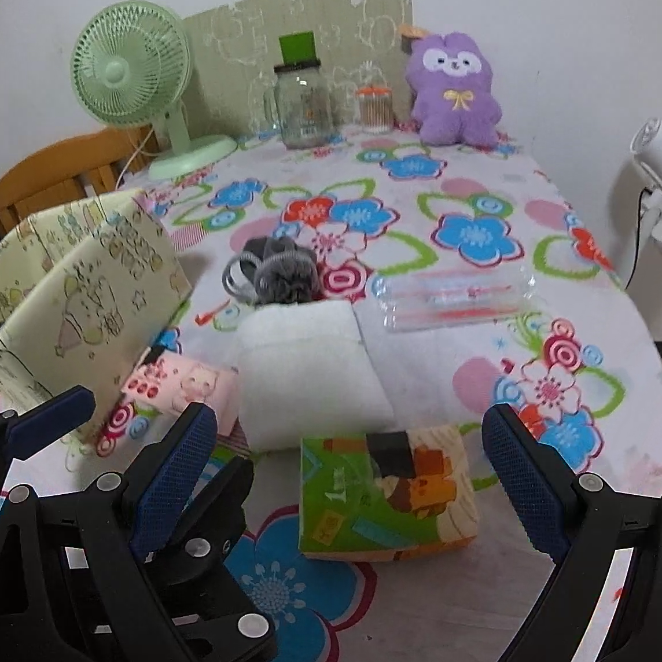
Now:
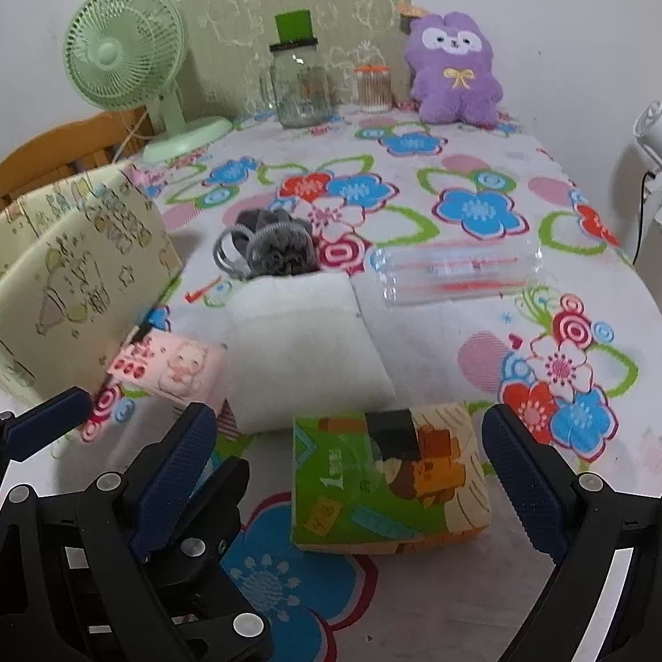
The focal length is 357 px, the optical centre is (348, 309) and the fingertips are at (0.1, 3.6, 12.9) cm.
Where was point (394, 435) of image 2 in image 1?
[392, 454]
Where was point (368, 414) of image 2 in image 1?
[368, 435]
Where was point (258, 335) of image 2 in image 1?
[266, 360]
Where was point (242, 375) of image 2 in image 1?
[252, 397]
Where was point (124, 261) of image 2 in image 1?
[137, 285]
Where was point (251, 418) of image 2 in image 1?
[261, 437]
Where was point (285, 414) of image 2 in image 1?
[293, 435]
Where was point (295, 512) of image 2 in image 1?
[303, 524]
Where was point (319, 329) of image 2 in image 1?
[323, 355]
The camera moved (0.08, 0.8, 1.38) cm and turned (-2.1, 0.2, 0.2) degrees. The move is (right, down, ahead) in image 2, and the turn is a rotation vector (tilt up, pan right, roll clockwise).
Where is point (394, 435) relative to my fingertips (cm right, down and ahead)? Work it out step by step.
Match in image 1: (392, 454)
Lens distortion: small
With the camera's turn undone = (392, 454) rotated by (2.1, -0.2, -0.2) degrees = (391, 439)
Parallax in y = 439 − 435 = 4 px, too small to triangulate
Depth ≈ 12.9 cm
Right of the camera ≈ 1.8 cm
Down from the camera ≈ 4.8 cm
From the fingertips = (right, down, depth) − fingertips = (1.8, 4.8, 12.9) − (0.1, 3.6, 12.9) = (1.7, 1.2, 0.0) cm
If I closed now, would that point be between the fingertips? maybe
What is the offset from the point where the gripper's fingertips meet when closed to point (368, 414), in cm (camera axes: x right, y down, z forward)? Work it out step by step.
Match in image 1: (368, 435)
Lens distortion: small
With the camera's turn undone = (368, 435) rotated by (2.1, -0.2, -0.2) degrees = (367, 420)
Parallax in y = 420 − 414 = 6 px, too small to triangulate
Depth ≈ 13.7 cm
Right of the camera ≈ 0.8 cm
Down from the camera ≈ 4.2 cm
From the fingertips = (right, down, depth) − fingertips = (0.8, 4.2, 13.7) − (0.1, 3.6, 12.9) = (0.7, 0.6, 0.8) cm
If I closed now, would that point be between the fingertips? maybe
